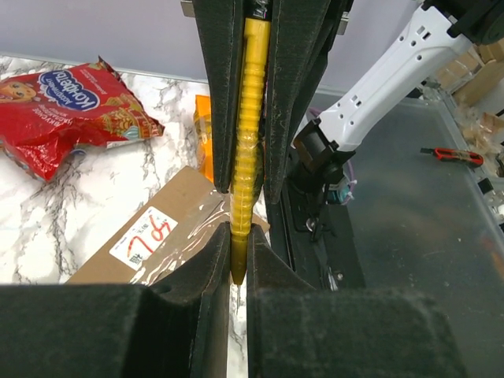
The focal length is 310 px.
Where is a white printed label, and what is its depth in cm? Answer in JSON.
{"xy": [146, 235], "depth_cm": 37.0}
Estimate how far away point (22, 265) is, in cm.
40.2
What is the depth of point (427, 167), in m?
0.717
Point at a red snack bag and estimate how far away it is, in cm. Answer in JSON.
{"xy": [55, 112], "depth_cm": 44.5}
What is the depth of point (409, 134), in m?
0.764
